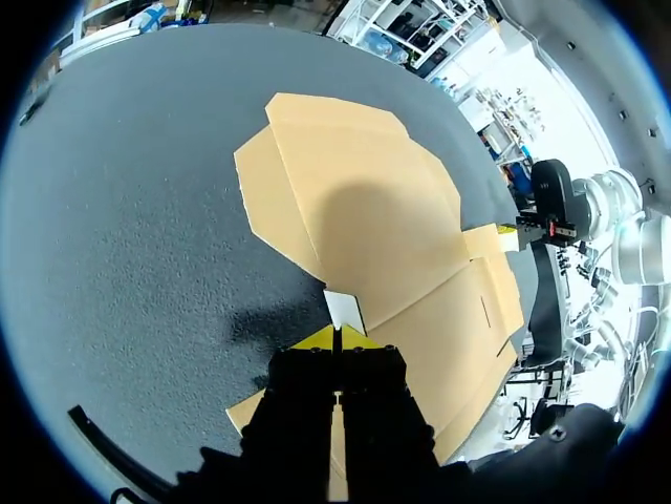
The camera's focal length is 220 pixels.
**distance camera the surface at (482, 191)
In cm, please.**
34 centimetres or so.

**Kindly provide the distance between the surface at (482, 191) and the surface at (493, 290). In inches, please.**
8 inches or so.

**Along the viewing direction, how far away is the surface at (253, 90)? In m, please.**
That's 0.16 metres.

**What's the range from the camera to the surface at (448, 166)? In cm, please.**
Somewhere near 29 centimetres.

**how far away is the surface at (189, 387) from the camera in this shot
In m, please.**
Looks like 0.08 metres.

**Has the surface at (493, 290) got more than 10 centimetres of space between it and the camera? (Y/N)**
Y

